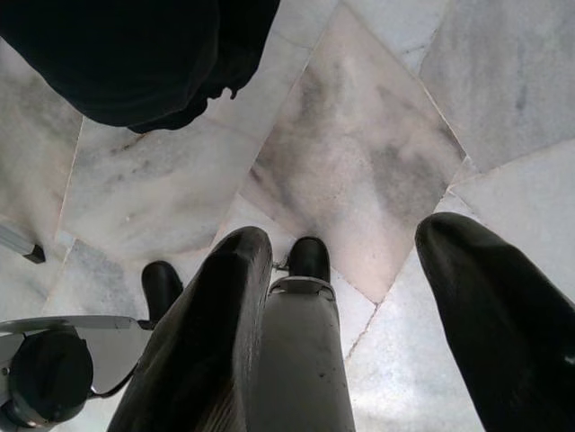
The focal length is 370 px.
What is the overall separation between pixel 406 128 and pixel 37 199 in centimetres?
68.7

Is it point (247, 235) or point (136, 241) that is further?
point (136, 241)

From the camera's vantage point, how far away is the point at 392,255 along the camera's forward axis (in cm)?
62.1

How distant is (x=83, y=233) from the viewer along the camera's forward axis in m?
0.676

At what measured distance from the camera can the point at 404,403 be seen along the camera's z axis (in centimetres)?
63.1

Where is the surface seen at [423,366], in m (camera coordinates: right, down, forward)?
(0.232, 0.265, 0.624)

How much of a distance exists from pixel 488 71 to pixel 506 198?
211 mm

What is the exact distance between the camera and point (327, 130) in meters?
0.626

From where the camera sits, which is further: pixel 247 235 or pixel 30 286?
pixel 30 286

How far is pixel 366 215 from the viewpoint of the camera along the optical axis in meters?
0.623

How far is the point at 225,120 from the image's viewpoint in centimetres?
64.4

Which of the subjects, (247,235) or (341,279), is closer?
(247,235)

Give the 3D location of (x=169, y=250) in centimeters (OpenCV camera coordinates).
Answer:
(-21.6, 7.0, 66.0)

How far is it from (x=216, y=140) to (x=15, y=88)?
0.406 m

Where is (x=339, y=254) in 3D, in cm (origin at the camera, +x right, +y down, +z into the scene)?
(8.7, 7.3, 63.0)

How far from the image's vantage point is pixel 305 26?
62.4 cm

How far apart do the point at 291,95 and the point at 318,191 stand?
0.171m

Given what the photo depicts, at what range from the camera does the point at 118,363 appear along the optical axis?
398mm

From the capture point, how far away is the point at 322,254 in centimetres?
61.5

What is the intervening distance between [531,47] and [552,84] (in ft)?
0.228

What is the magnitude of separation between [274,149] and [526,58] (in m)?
0.439
